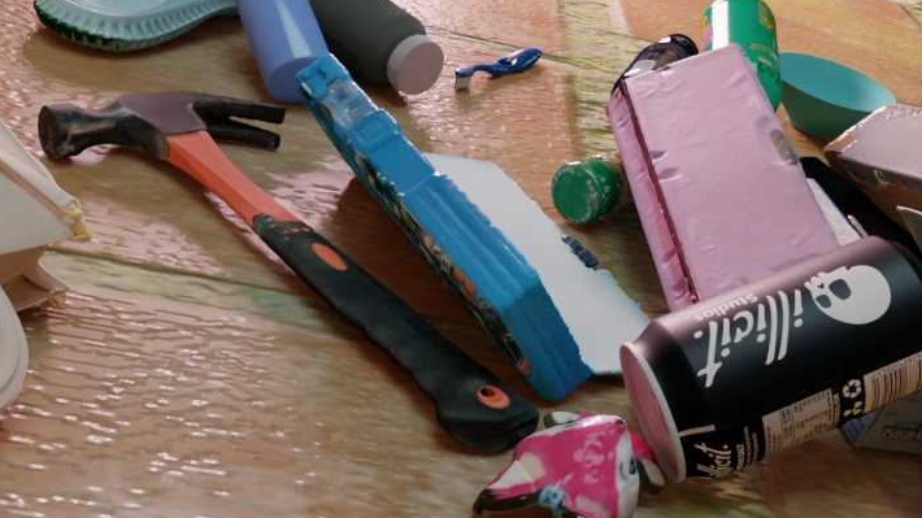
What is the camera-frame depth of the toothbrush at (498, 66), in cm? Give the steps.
Edge pixels: (454, 81), (541, 54)
Actual span across the line of sight ≈ 7.4 cm
Span in the image = √((541 − 454)² + (81 − 54)²) = 91 px
Focal length ≈ 1190 px
Depth = focal length × actual span ÷ span in the image = 1190 × 7.4 ÷ 91 = 96.8 cm
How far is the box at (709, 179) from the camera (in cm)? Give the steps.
Edge pixels: (670, 62), (753, 282)
Actual span across the line of sight ≈ 14.3 cm
Span in the image = √((753 − 670)² + (282 − 62)²) = 235 px
Depth = focal length × actual span ÷ span in the image = 1190 × 14.3 ÷ 235 = 72.4 cm
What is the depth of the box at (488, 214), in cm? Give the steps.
Edge pixels: (332, 56), (609, 375)
Actual span across the line of sight ≈ 24.1 cm
Span in the image = √((609 − 332)² + (375 − 56)²) = 422 px
Depth = focal length × actual span ÷ span in the image = 1190 × 24.1 ÷ 422 = 68.0 cm
